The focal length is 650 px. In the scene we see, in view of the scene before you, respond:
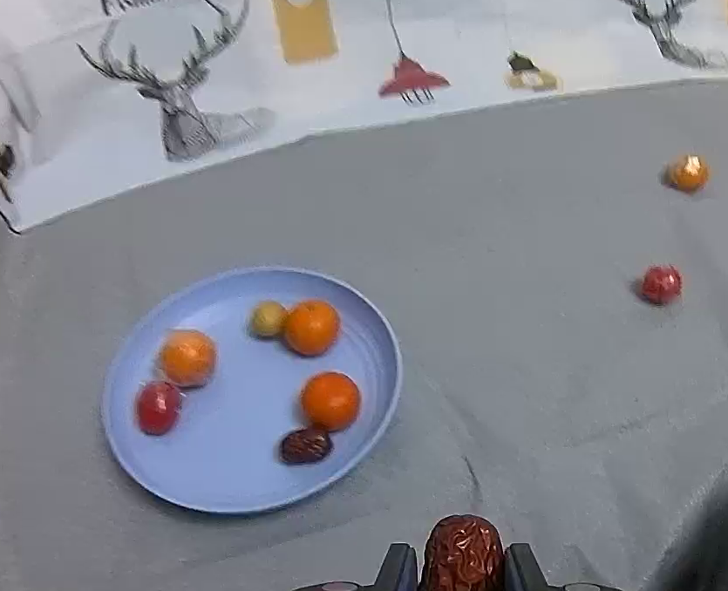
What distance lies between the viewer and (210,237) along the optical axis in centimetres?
56.3

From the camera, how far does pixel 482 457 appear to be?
0.39 metres

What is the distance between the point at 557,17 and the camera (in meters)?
0.75

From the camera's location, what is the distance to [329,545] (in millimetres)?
354

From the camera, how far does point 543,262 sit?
508 mm

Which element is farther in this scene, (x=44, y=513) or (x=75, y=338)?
(x=75, y=338)

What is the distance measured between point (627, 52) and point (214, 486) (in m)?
0.71

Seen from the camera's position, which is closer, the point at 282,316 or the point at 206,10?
the point at 282,316

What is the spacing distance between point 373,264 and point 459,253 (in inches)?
2.77

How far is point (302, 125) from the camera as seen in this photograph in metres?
0.68

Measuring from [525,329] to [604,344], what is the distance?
5.9 centimetres

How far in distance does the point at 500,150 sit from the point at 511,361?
26.8cm

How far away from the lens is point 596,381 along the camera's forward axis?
42.1cm

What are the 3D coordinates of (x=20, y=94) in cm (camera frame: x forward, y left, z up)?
(61.7, 38.0, 23.1)

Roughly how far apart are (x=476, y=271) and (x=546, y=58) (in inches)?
14.99

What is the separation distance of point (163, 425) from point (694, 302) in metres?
0.41

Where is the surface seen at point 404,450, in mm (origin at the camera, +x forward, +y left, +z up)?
(396, -24, -96)

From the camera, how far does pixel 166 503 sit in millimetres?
380

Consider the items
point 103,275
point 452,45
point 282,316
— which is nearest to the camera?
point 282,316

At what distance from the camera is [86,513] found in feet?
1.24

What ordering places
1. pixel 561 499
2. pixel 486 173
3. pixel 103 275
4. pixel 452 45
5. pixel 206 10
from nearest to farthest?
1. pixel 561 499
2. pixel 103 275
3. pixel 486 173
4. pixel 206 10
5. pixel 452 45

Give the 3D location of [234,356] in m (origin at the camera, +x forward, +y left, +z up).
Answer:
(0.455, 0.092, -0.042)
